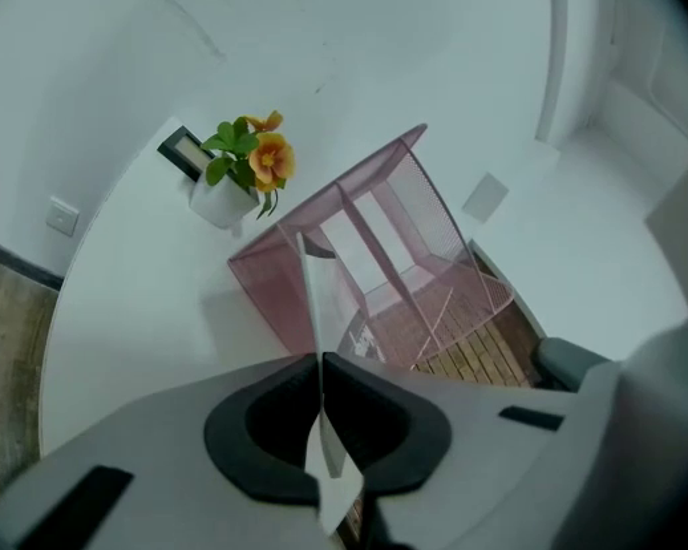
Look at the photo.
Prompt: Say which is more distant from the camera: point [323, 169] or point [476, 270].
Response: point [323, 169]

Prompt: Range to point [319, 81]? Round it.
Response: ~30 cm

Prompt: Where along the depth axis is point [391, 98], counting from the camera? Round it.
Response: ~38 cm

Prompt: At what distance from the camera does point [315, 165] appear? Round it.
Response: ~45 cm

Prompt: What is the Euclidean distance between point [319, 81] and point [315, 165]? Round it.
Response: ~19 cm

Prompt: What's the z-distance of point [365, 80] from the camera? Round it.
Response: ~33 cm

